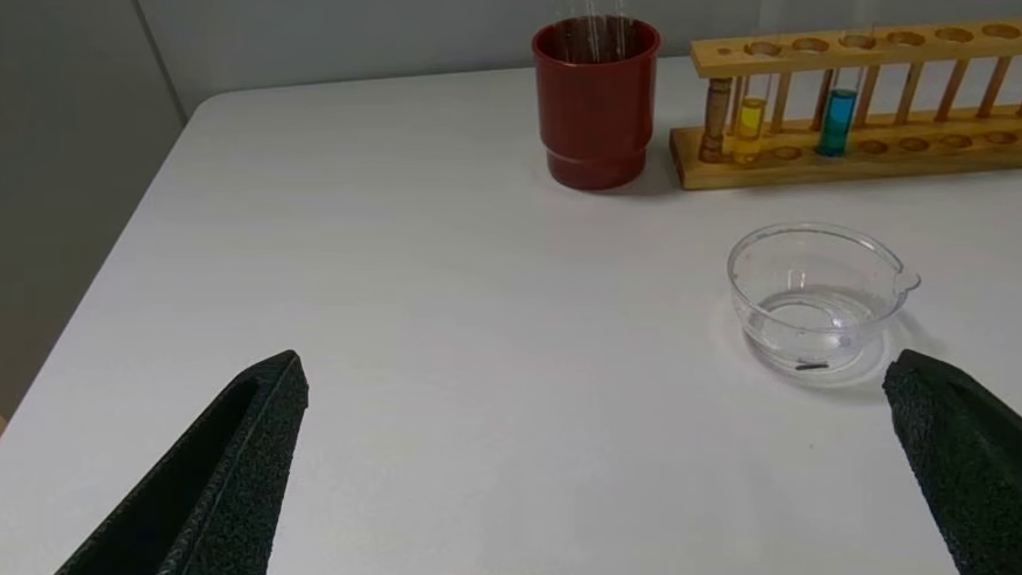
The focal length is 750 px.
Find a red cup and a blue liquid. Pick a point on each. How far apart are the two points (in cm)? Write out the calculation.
Red cup: pixel (595, 84), depth ≈ 45.7 cm
Blue liquid: pixel (843, 98), depth ≈ 47.9 cm
Offset in the image plane ≈ 16.1 cm
Depth offset = 47.9 − 45.7 = 2.2 cm
Distance = √(offset in the image plane² + depth offset²) = √(16.1² + 2.2²) = 16.2 cm
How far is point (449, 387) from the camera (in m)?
0.392
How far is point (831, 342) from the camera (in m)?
0.395
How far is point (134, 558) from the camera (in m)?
0.081
